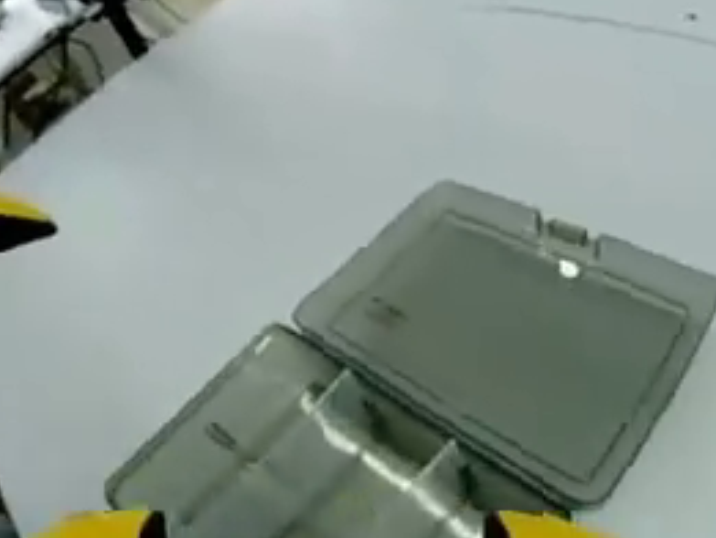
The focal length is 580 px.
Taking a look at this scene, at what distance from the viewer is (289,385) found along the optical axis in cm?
27.8

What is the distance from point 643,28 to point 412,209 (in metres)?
0.283

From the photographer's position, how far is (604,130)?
0.341 m

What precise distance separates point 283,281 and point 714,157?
0.893 feet

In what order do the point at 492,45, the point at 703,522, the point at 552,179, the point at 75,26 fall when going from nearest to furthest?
1. the point at 703,522
2. the point at 552,179
3. the point at 492,45
4. the point at 75,26

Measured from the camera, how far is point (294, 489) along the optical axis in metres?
0.249

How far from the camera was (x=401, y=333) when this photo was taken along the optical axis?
10.17 inches

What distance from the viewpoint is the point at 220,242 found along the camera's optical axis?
0.394 metres

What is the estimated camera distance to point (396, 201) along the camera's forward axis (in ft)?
1.183

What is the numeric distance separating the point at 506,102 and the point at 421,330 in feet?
0.701

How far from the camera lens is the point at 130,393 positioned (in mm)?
324

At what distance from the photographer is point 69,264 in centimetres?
44.8

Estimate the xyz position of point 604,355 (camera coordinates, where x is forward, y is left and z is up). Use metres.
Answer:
(0.220, -0.101, -0.035)

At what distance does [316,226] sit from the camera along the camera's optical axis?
0.370 m

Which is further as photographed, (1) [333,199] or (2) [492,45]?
(2) [492,45]

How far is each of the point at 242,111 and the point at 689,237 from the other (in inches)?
15.75

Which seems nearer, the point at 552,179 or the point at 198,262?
the point at 552,179

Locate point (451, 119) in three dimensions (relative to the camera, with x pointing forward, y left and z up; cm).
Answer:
(40.2, -6.7, 10.6)

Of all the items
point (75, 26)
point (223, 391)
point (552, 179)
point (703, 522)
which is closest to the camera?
point (703, 522)

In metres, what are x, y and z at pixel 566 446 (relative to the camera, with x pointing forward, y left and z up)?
(0.198, -0.077, -0.065)

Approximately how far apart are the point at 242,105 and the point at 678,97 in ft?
1.247

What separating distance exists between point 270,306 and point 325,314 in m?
0.073
